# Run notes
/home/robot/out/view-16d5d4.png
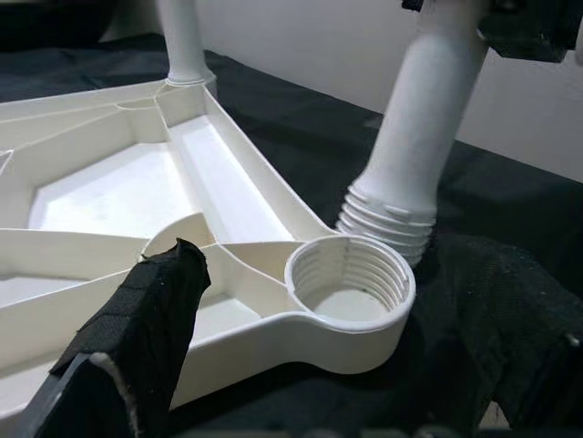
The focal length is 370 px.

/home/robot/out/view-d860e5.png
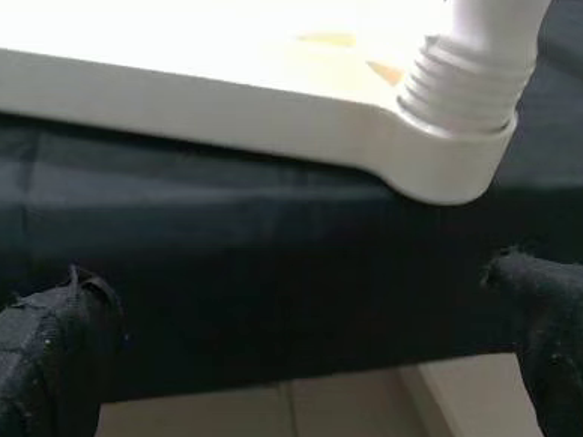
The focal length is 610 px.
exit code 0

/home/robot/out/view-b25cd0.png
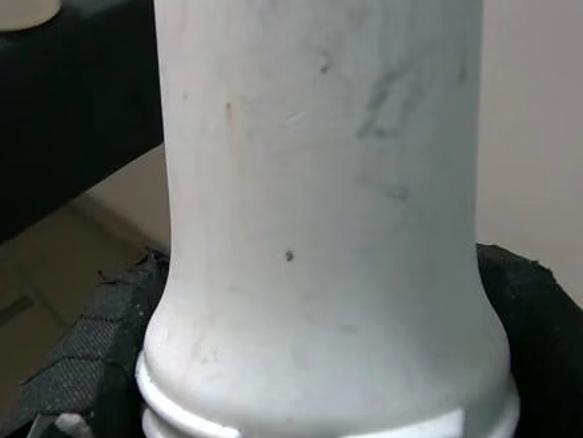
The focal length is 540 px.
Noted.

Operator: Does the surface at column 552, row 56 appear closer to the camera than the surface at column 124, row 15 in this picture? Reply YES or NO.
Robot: NO.
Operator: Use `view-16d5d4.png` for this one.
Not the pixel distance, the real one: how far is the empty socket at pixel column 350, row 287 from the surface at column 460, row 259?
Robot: Close to 119 mm.
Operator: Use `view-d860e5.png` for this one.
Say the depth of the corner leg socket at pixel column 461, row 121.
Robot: Approximately 250 mm.
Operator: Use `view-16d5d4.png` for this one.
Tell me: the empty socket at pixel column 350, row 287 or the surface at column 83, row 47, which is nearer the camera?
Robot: That's the empty socket at pixel column 350, row 287.
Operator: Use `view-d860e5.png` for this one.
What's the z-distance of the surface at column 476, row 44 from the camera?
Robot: Somewhere near 235 mm.
